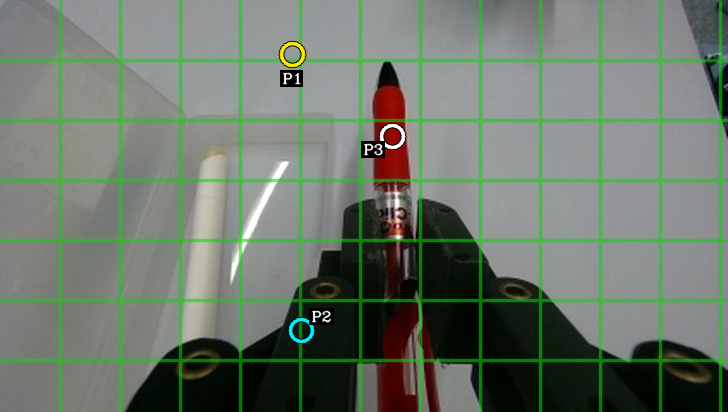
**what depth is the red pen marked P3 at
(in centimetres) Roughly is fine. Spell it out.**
Eleven centimetres

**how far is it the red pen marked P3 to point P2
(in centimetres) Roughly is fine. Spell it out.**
Six centimetres

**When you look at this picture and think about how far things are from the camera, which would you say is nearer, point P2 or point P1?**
Point P2

